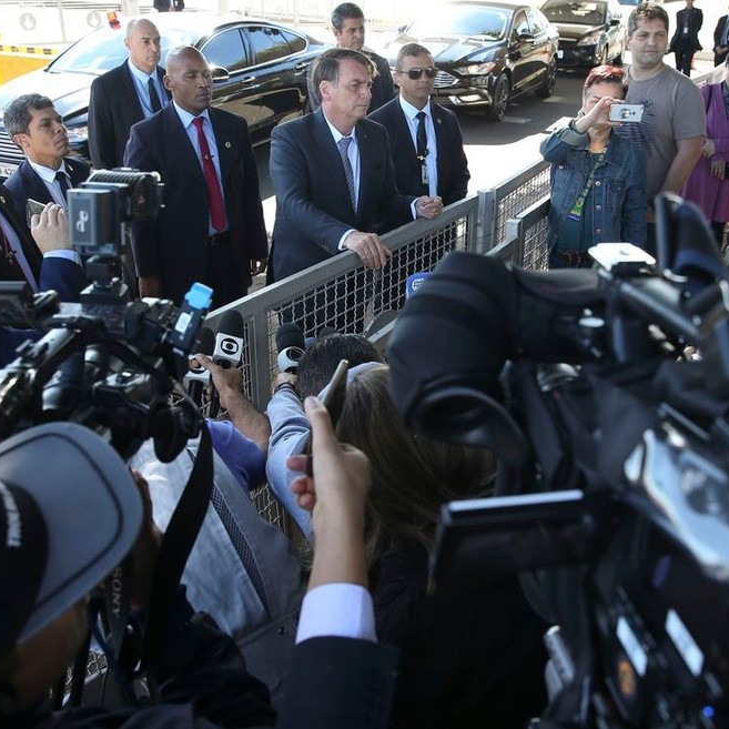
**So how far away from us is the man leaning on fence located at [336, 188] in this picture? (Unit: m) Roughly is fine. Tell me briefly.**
Close to 4.9 meters.

